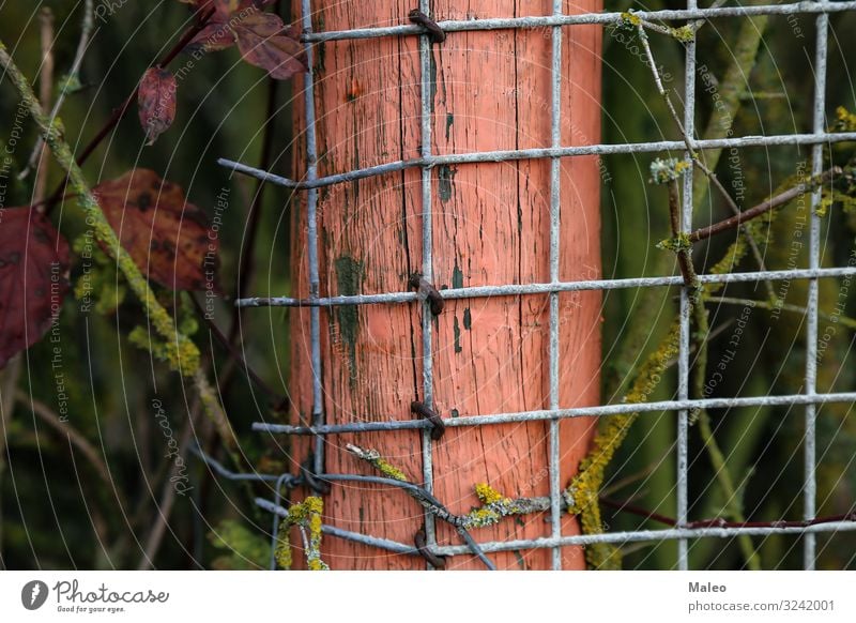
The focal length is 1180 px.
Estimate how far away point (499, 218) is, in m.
0.432
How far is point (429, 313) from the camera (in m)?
0.432
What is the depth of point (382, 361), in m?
0.438
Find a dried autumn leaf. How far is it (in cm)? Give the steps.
Position in the image: (161, 230)
Opposite edges: (115, 180), (216, 290)
Apparent span = sqrt((216 - 115)**2 + (290 - 180)**2) = 149 px
True span ~ 6.2 cm
Distance from the camera = focal length * true span / apparent span = 1180 * 6.2 / 149 = 49.1 cm
